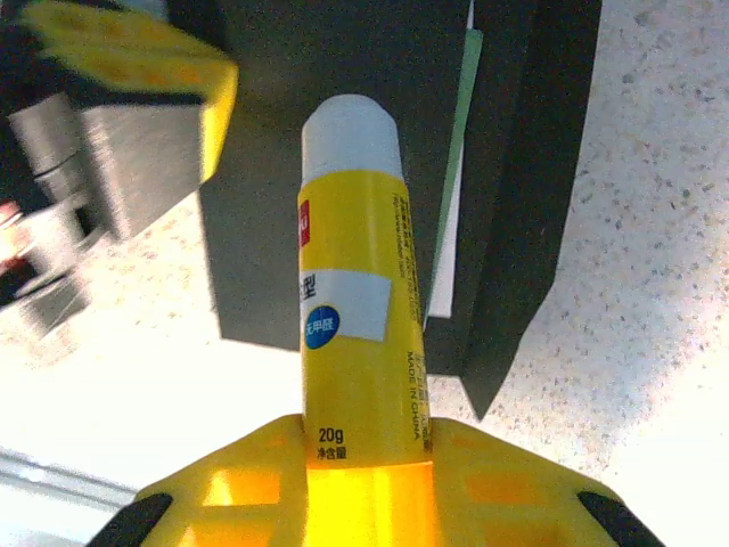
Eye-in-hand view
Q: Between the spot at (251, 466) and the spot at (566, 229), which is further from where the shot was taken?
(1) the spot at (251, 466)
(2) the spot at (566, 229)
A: (2)
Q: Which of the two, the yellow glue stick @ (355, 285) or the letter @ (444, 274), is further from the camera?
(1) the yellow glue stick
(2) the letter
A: (2)
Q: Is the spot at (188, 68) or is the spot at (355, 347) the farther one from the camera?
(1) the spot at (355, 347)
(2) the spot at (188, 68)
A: (2)
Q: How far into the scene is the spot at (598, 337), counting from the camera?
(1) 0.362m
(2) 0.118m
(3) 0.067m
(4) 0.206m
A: (4)
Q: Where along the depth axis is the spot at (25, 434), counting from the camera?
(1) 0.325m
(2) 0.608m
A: (1)
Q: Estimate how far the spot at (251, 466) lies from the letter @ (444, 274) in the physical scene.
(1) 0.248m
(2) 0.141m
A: (2)
